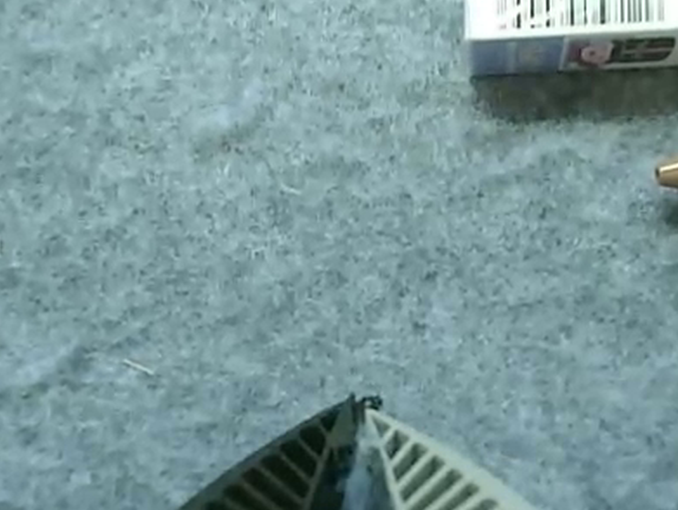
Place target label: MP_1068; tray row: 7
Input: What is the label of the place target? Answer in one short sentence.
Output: The place target label is MP_1068.
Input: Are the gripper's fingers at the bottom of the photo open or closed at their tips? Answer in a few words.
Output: Closed at the tips
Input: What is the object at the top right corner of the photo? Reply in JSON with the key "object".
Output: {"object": "box"}
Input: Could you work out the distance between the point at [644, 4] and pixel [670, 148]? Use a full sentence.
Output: Measured point to point, the point at [644, 4] and pixel [670, 148] are 2.6 cm apart.
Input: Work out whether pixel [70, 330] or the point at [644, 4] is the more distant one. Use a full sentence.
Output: Between the point at [644, 4] and pixel [70, 330], the one that lies farther from the camera is pixel [70, 330].
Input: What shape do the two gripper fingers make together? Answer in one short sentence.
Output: Together they make a pointed, roughly triangular shape.
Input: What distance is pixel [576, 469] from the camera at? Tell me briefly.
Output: Pixel [576, 469] is at a depth of 13.1 cm.
